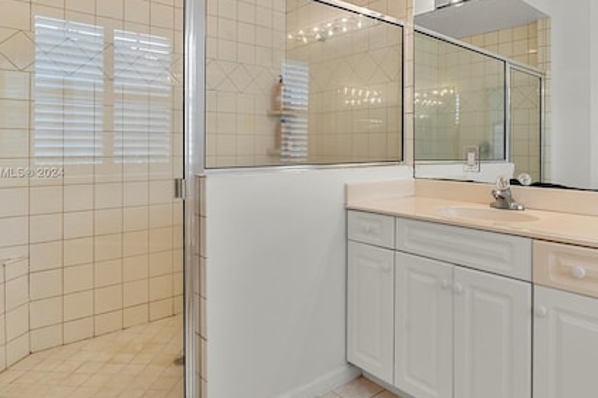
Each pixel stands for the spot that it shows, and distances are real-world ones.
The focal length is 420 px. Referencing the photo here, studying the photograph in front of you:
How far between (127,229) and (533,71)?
190 centimetres

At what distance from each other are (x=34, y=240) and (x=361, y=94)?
162 centimetres

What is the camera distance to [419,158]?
2.32m

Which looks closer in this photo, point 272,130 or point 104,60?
point 104,60

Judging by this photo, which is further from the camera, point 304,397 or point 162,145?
point 304,397

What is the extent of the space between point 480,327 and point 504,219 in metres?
0.53

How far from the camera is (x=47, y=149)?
148cm

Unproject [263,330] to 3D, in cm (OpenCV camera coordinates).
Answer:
(-14, 54, 179)

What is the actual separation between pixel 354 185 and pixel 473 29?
0.99 metres

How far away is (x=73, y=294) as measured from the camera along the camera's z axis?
1.74 meters

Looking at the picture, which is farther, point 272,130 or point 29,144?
point 272,130

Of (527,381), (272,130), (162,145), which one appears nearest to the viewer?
(527,381)

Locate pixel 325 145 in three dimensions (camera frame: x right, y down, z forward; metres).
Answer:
(0.14, -0.27, 2.11)

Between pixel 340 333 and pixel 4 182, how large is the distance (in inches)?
57.6

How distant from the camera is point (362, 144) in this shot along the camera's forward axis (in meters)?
2.25

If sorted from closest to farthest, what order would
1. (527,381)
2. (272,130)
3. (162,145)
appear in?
(527,381) → (162,145) → (272,130)

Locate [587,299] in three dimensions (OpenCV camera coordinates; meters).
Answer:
(0.86, 0.30, 1.20)

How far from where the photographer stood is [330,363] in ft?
6.63

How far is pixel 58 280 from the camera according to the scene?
167 centimetres

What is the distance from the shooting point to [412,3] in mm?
2272

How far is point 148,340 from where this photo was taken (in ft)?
5.98

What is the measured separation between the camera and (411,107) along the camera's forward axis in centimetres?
233

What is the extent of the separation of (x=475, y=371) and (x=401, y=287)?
411mm
